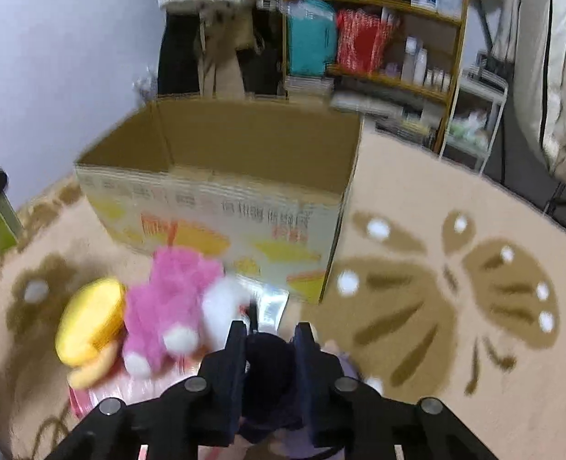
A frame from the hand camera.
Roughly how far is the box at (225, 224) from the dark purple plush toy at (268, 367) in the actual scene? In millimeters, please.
It's about 117 mm.
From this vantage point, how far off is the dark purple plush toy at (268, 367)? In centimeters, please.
About 10.1 cm from the camera.
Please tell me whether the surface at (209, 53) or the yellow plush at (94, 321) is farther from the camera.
The farther one is the surface at (209, 53).
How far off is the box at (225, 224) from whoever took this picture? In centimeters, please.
It's roughly 19.6 cm from the lens.
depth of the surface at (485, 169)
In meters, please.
It's 1.108 m away.
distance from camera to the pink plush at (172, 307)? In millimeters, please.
Close to 160 mm.
